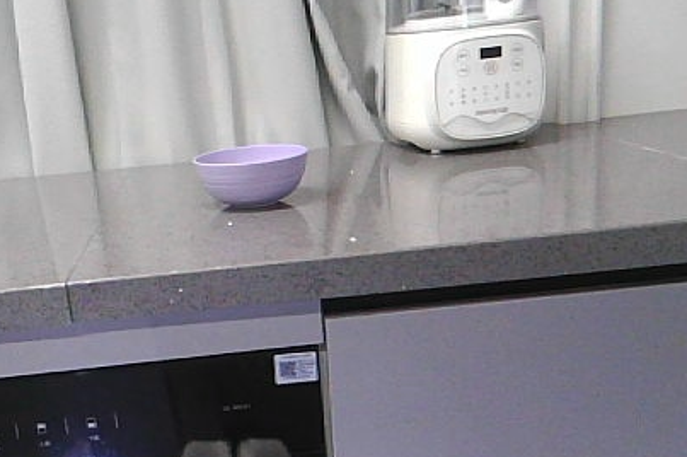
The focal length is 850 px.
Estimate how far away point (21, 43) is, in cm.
131.8
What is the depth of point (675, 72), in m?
1.364
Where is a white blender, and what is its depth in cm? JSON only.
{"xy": [466, 29], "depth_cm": 114.3}
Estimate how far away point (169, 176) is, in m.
1.253
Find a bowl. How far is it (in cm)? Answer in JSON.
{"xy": [246, 174], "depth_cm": 93.7}
